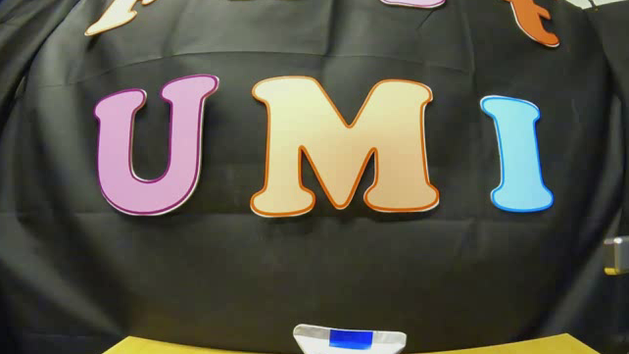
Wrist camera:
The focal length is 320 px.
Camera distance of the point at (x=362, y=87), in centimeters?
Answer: It's roughly 59.2 centimeters from the lens.
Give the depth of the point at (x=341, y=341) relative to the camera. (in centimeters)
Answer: Close to 12.5 centimeters.
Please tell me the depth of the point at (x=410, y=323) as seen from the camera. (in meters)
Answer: Estimated at 0.509 meters.
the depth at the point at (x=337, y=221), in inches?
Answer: 21.6 inches, roughly.
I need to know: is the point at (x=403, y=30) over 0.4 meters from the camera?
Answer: Yes
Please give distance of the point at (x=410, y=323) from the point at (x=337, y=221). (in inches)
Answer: About 10.3 inches, straight-line.
